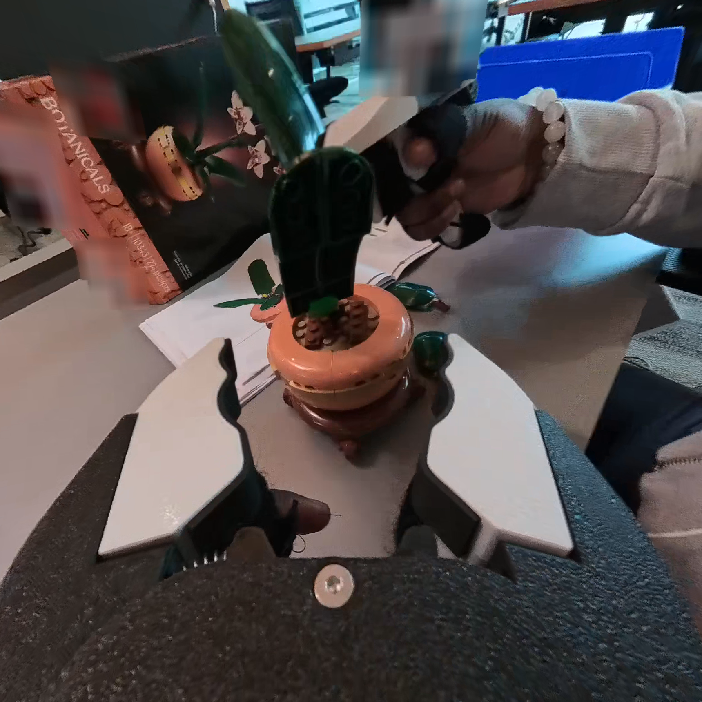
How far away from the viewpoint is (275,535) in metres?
0.156

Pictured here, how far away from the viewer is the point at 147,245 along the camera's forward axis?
31.7cm

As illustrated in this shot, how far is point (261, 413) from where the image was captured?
23.3 centimetres

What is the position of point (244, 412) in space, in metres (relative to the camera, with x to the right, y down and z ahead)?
(-0.078, 0.046, 0.235)

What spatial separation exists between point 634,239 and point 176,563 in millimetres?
412

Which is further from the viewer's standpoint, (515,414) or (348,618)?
(515,414)

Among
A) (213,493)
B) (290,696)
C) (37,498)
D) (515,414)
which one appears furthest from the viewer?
(37,498)

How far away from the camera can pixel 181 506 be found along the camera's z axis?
2.47 inches

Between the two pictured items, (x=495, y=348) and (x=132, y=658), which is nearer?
(x=132, y=658)

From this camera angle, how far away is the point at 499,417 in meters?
0.087

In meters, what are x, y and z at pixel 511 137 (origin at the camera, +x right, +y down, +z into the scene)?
(0.095, -0.127, 0.206)

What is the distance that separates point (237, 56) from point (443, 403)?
15.7 centimetres

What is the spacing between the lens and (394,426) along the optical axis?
21.2 centimetres

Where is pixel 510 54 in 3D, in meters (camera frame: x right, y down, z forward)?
(0.237, -0.444, 0.521)

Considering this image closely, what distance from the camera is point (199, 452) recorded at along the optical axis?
7.4cm

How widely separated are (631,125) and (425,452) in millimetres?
267

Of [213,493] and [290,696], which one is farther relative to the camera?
[213,493]

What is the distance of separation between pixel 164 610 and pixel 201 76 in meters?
0.398

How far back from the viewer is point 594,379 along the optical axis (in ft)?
0.715

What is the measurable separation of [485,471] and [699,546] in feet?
0.650

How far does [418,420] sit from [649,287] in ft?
0.715

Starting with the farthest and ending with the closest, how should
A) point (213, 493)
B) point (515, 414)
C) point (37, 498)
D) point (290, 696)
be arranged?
point (37, 498), point (515, 414), point (213, 493), point (290, 696)

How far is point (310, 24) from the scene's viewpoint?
14.578 feet
